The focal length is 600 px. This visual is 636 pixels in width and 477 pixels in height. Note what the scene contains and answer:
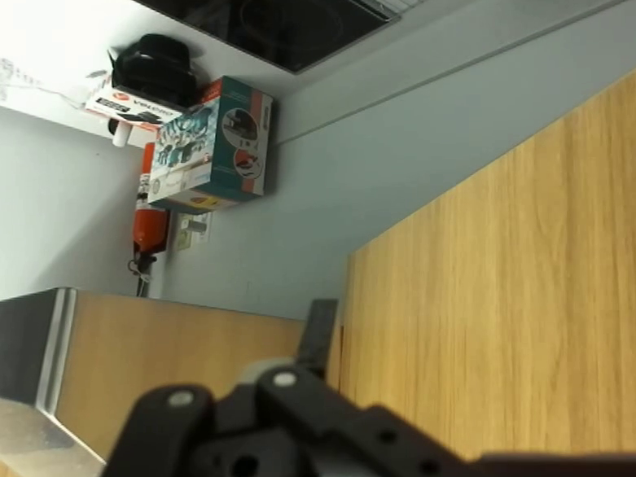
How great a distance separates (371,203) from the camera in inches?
43.56

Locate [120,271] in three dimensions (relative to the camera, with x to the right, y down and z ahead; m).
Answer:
(-0.534, 0.091, 1.702)

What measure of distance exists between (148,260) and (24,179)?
36.0 cm

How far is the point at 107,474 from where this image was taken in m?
0.094

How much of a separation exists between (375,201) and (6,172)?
997mm

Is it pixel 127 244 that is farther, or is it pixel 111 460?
pixel 127 244

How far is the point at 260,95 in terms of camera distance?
1.358 metres

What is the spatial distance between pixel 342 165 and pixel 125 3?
1.571ft

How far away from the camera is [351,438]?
0.298 ft

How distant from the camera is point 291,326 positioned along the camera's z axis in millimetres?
504

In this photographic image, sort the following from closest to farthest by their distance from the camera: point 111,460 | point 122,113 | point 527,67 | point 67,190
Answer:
point 111,460
point 527,67
point 122,113
point 67,190

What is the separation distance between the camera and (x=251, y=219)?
1413 millimetres

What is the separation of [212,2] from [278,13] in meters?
0.114

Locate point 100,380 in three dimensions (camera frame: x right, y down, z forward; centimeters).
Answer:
(-14.3, 9.4, 41.2)

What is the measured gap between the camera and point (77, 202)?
1.661 meters

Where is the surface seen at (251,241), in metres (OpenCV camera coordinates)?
(-0.151, 0.007, 1.398)

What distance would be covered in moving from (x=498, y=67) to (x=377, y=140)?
0.906ft

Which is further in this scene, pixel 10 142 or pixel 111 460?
pixel 10 142

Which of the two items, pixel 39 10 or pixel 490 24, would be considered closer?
pixel 490 24

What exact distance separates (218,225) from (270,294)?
11.91 inches

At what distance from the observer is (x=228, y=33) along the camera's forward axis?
3.786 ft

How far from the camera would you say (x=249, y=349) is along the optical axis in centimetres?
47.8

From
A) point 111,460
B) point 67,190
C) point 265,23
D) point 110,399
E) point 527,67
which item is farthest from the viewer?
point 67,190
